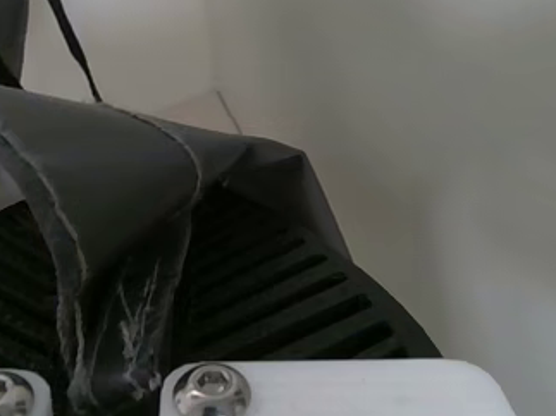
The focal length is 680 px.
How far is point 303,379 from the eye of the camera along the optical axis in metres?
0.071

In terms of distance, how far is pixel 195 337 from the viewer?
0.083 m

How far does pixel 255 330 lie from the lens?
0.273 feet

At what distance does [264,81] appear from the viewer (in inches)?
16.35

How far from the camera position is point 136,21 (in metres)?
0.459

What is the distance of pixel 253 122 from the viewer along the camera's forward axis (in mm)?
484

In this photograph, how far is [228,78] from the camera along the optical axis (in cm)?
50.8

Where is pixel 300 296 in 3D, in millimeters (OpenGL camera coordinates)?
(3, -11, -90)

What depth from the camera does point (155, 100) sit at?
54.3 cm

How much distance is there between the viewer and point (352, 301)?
90mm
